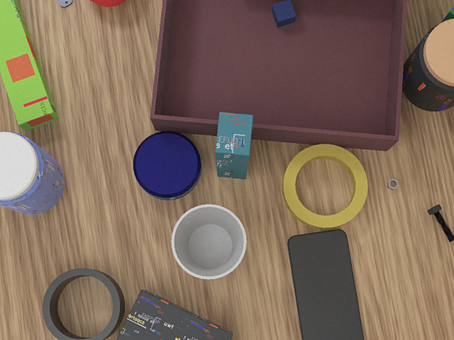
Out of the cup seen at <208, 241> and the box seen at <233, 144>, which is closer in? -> the box
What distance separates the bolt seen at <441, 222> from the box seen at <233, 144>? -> around 319 millimetres
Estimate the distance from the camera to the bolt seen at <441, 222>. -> around 1031 millimetres
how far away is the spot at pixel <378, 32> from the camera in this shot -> around 1078 millimetres
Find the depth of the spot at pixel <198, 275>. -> around 947 millimetres
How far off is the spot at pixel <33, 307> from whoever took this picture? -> around 1027 millimetres
